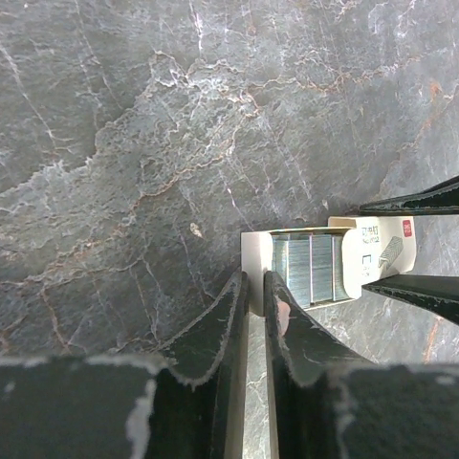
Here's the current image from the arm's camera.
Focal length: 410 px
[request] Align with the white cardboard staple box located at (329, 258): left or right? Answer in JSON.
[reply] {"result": "right"}
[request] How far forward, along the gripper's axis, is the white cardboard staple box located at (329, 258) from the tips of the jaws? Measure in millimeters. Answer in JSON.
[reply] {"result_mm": 17}
